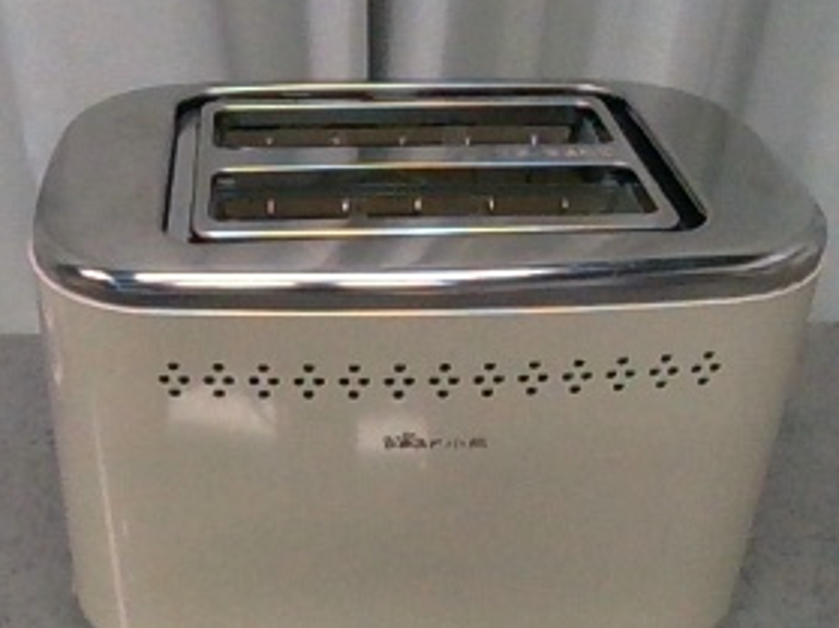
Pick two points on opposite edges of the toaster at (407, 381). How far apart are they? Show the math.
True size: about 23.1 cm
Edges: (49, 381), (786, 381)
Apparent size = 786 - 49 = 737 px
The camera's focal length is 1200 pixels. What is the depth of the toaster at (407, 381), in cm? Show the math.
Depth = focal length * true size / apparent size = 1200 * 23.1 / 737 = 37.6 cm
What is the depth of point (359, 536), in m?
0.389
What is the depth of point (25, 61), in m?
0.556
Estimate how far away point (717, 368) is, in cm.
36.1
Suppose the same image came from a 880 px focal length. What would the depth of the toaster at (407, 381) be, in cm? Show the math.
Depth = focal length * true size / apparent size = 880 * 23.1 / 737 = 27.6 cm
